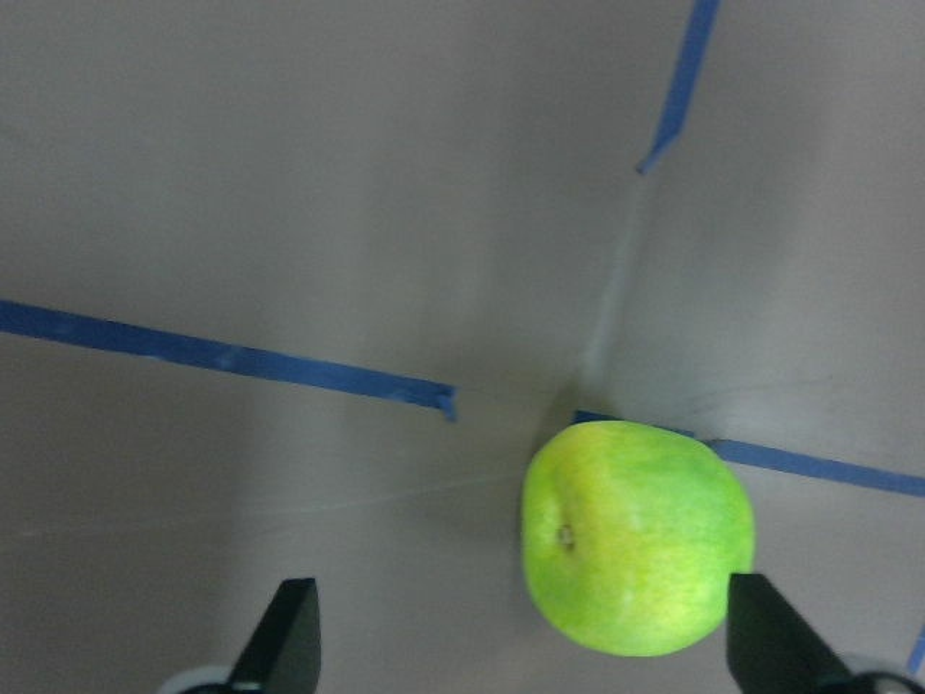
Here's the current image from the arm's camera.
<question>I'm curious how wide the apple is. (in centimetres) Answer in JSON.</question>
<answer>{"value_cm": 7.8}</answer>
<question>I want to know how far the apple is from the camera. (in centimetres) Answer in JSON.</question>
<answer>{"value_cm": 20.8}</answer>
